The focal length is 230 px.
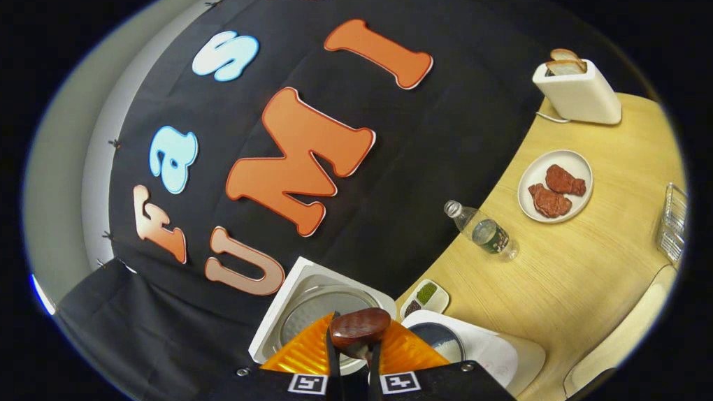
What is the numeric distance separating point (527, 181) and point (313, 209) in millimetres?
590

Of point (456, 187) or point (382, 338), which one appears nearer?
point (382, 338)

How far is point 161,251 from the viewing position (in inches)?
25.00

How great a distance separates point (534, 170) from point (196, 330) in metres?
1.334

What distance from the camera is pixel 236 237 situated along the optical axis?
62.7 centimetres

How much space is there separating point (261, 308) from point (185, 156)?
0.739 meters

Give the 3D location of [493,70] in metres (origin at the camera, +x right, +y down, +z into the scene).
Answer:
(0.436, -0.480, 0.491)

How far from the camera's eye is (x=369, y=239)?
25.92 inches

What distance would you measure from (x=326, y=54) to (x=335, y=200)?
47.1 cm

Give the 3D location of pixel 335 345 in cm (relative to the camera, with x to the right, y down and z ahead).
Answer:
(-0.9, 7.9, 8.6)

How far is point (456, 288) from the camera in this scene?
1.701 ft

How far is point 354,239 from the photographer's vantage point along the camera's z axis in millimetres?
655

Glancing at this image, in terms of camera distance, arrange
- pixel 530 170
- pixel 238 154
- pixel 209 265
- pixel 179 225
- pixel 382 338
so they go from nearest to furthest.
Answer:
pixel 382 338 < pixel 530 170 < pixel 238 154 < pixel 179 225 < pixel 209 265

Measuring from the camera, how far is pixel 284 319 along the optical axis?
26.9 centimetres

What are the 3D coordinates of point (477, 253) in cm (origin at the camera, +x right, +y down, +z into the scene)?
(33.1, 15.9, 52.7)

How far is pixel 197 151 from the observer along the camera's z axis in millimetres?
533

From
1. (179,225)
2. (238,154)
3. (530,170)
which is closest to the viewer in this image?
(530,170)

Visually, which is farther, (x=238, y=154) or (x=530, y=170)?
(x=238, y=154)

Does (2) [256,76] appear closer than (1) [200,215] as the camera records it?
Yes

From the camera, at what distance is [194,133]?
1.690 ft

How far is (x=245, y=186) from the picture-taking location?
1.884ft

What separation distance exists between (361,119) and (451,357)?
0.647 meters

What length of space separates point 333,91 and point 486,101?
1.484ft
